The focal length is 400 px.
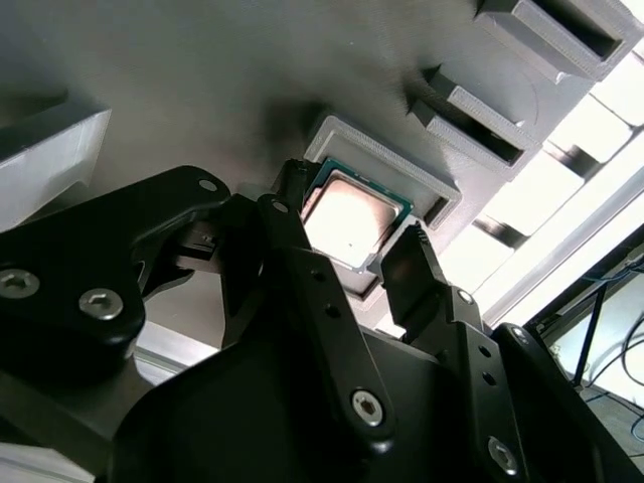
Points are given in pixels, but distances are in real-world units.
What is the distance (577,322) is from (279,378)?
132.1cm

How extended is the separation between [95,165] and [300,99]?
3.33 inches

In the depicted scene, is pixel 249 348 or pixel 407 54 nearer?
pixel 249 348

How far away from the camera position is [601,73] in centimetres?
11.0

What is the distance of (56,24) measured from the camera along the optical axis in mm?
128

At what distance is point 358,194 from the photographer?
0.469ft

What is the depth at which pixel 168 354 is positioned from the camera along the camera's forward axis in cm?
21.8

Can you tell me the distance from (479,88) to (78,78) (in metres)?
0.138

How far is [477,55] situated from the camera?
13.0 cm

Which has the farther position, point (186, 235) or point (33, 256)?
point (186, 235)

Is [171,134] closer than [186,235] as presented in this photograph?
No

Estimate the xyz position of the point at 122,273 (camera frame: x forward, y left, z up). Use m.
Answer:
(0.073, 0.037, -0.006)

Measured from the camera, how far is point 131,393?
62 millimetres

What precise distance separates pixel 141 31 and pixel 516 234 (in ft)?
0.546

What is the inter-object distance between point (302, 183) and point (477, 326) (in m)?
0.068

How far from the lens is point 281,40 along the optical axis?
0.425ft

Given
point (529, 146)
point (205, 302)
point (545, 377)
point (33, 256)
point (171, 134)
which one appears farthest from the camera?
point (205, 302)

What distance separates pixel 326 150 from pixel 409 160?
0.029 m

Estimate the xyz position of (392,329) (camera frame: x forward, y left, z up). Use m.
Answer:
(0.203, -0.037, -0.046)

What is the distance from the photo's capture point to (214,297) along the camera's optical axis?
0.187m

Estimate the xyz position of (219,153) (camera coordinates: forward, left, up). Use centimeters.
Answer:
(15.0, 3.8, 3.2)

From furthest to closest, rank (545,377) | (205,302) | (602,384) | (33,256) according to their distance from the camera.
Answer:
1. (602,384)
2. (205,302)
3. (545,377)
4. (33,256)

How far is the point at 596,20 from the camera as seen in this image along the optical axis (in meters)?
0.105
